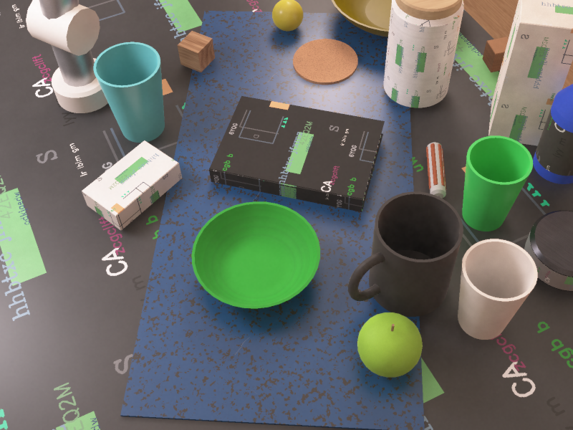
Question: Who's farther from the camera here, the ball at pixel (287, 15) or the box at pixel (132, 185)? Answer in JSON.
Answer: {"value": "ball"}

Question: how much deeper in the frame is point (183, 57) than the cup at pixel (498, 166)
I need it in centimetres. Answer in JSON.
Answer: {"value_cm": 17.7}

Question: What's the straight distance from the ball at pixel (287, 15) over to point (397, 53)? I need it in centimetres. Answer in JSON.
Answer: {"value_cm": 19.3}

Question: Say the depth of the book at pixel (299, 153). I need it in centimetres. Answer in JSON.
Answer: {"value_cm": 87.2}

